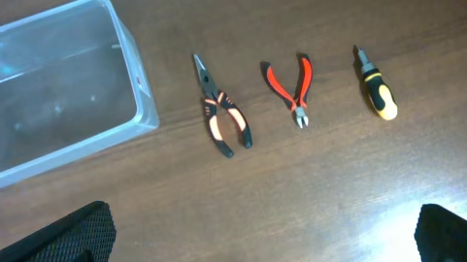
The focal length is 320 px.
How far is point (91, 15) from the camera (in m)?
0.433
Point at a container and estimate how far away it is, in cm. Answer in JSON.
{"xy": [54, 96], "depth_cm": 48.5}
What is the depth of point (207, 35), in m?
0.504
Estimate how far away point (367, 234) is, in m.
0.430
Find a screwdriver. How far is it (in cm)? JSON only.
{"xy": [382, 99], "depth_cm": 44.8}
